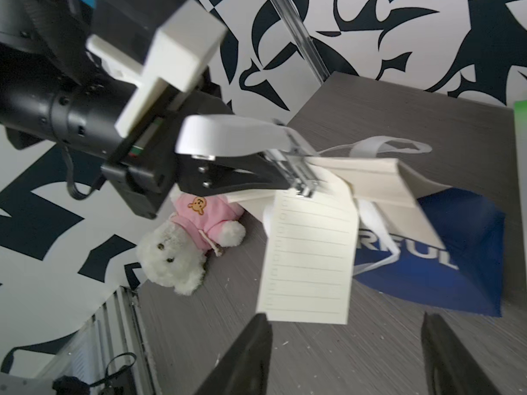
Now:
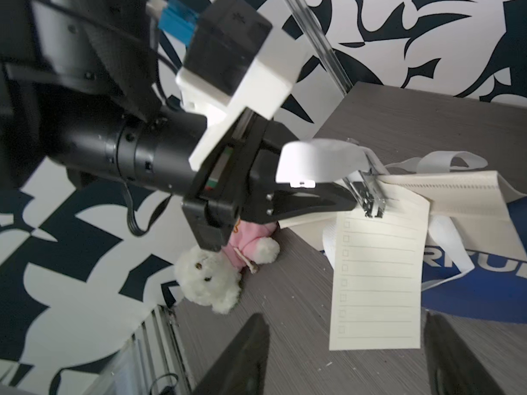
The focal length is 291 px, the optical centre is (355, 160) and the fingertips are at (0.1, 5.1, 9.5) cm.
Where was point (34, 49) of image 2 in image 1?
out of view
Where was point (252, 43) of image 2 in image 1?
[159, 14]
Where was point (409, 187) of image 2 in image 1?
[330, 169]
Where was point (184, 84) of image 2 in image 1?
[97, 50]
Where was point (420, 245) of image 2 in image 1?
[352, 228]
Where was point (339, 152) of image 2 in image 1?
[248, 129]
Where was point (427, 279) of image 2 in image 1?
[363, 261]
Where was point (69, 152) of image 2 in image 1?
[4, 110]
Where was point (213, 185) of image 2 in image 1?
[137, 152]
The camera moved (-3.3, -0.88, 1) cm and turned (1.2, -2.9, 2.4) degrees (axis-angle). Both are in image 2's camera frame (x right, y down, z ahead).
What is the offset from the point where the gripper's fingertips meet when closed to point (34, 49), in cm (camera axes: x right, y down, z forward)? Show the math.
Same point in image 1: out of view, so can't triangulate
Depth ≈ 15.5 cm
Right of the camera ≈ -17.1 cm
Down from the camera ≈ -5.6 cm
From the fingertips = (right, down, depth) - fingertips = (-17.1, -5.6, 15.5) - (0.1, 5.1, 9.5) = (-17.2, -10.7, 6.0) cm
Would the fingertips close on that exact spot? no
